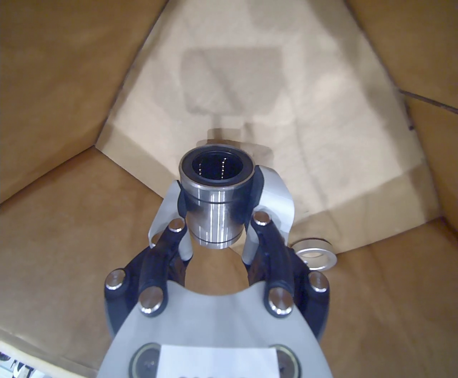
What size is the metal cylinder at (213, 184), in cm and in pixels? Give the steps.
Actual span ≈ 7.2 cm
Endpoints: (204, 245), (220, 144)
Span in pixels = sqrt((220 - 204)^2 + (245 - 144)^2) = 102 px
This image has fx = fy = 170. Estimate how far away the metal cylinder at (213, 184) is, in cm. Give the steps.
Depth = focal length * actual span / span in pixels = 170 * 7.2 / 102 = 12.0 cm
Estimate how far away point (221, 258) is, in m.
0.220
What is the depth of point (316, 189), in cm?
15.7
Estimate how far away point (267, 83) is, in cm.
11.5
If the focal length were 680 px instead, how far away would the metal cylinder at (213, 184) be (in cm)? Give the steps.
Depth = focal length * actual span / span in pixels = 680 * 7.2 / 102 = 48.0 cm
